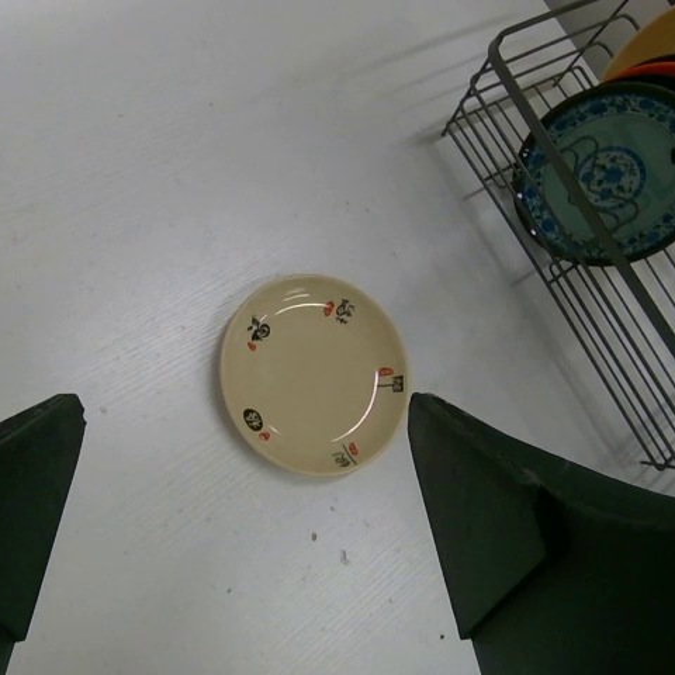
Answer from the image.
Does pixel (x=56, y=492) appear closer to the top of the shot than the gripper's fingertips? No.
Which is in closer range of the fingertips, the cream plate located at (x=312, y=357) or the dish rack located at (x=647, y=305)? The cream plate.
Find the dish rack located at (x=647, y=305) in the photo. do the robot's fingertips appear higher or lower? Lower.
